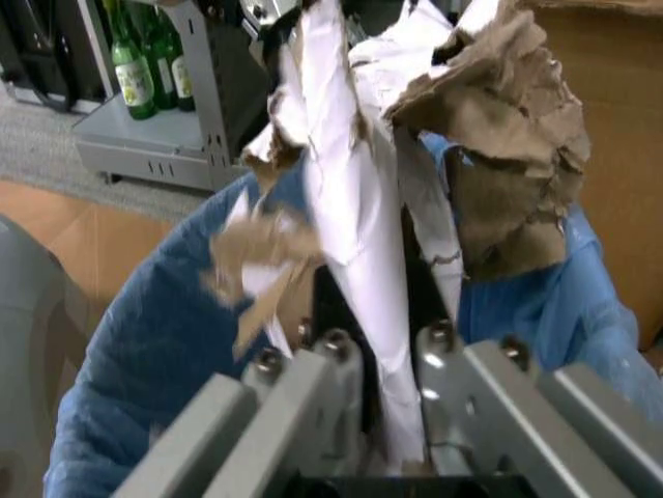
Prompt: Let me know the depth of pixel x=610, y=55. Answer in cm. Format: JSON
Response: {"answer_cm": 38.6}

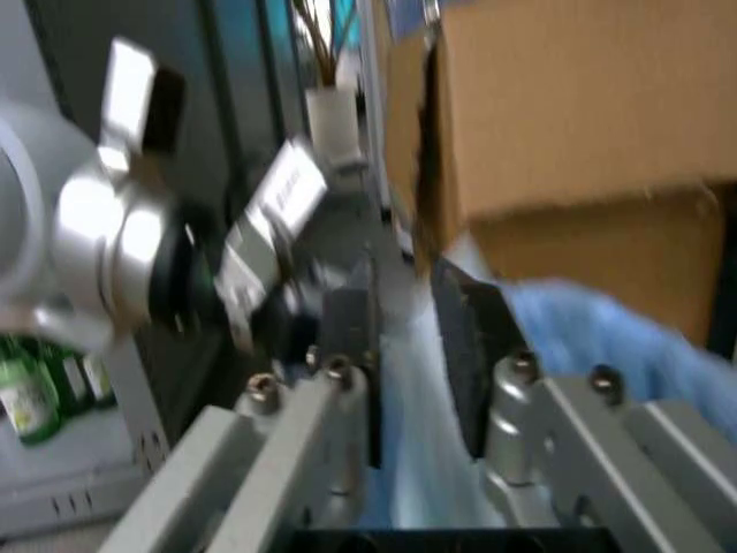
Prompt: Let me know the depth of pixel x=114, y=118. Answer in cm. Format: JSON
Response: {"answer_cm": 21.7}

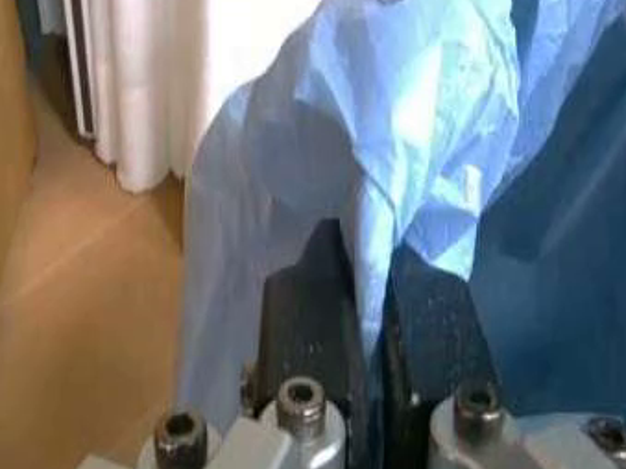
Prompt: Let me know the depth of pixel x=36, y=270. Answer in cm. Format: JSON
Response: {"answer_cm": 50.4}

